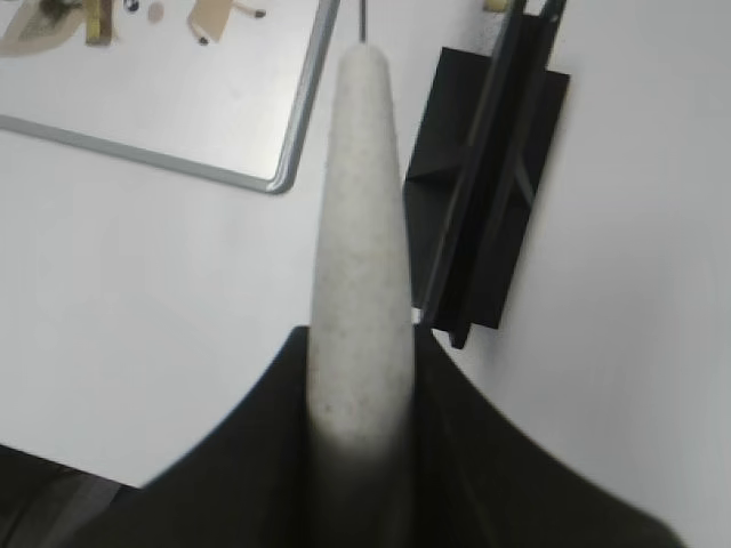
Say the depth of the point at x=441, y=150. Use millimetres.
approximately 341 millimetres

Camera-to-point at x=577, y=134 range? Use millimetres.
approximately 335 millimetres

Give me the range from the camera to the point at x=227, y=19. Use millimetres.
approximately 352 millimetres

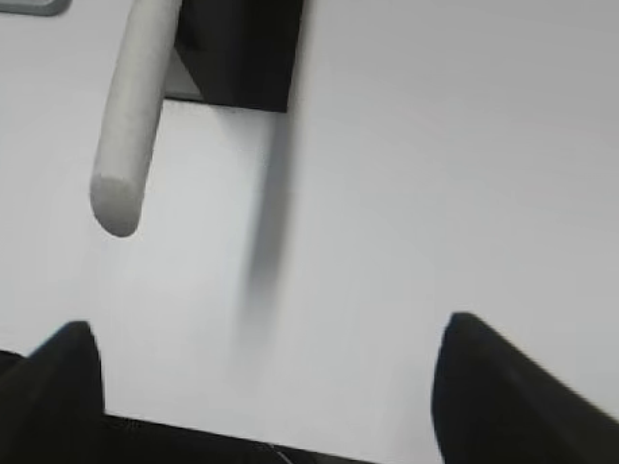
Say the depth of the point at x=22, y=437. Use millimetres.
approximately 81 millimetres

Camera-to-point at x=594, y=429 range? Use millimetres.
approximately 83 millimetres

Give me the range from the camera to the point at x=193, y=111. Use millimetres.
approximately 392 millimetres

